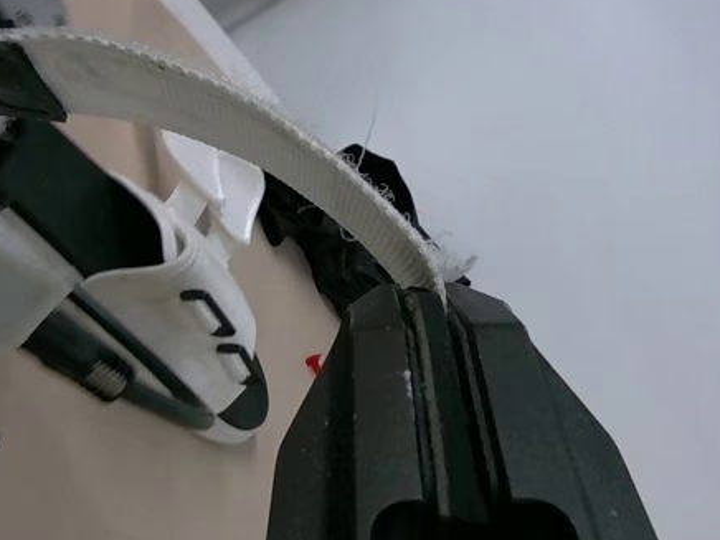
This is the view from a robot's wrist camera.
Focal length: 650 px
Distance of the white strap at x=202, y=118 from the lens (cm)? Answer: Close to 7.5 cm.
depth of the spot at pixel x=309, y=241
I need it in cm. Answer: Looks like 65.6 cm.
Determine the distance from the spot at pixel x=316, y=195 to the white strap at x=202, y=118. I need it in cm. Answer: About 1.6 cm.
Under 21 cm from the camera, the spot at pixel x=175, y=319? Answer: No.
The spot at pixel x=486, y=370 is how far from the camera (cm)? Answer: 6.7 cm.
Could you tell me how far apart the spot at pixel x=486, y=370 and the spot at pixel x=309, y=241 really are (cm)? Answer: 59.4 cm
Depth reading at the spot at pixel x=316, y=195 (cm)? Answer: Roughly 7.9 cm.
